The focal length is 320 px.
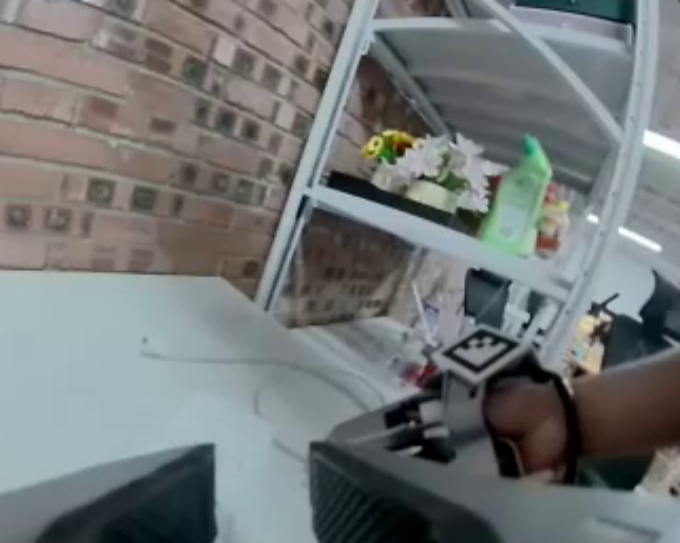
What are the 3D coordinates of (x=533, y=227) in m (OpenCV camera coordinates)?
(0.377, -0.087, 0.610)

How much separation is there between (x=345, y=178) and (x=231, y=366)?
500 millimetres

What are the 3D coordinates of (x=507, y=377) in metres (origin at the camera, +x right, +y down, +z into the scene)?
(0.136, 0.080, 0.246)

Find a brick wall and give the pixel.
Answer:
(45, 9)

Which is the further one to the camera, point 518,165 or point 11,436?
point 518,165

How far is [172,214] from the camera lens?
0.536 meters

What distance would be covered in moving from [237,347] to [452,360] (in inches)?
11.68

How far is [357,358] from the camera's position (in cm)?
95.7

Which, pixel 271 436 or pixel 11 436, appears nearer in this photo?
pixel 11 436

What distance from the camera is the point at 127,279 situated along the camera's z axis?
479 millimetres

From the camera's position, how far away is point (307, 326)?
106.4cm

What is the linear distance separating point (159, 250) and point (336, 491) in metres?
0.586

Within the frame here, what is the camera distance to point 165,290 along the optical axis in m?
0.508

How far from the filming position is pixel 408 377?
943 mm

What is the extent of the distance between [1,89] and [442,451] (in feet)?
2.155

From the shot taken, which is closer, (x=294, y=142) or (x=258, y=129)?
(x=258, y=129)

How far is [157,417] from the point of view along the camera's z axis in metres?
0.249

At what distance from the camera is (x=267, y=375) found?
40.6 centimetres

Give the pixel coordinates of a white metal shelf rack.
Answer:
(514, 28)
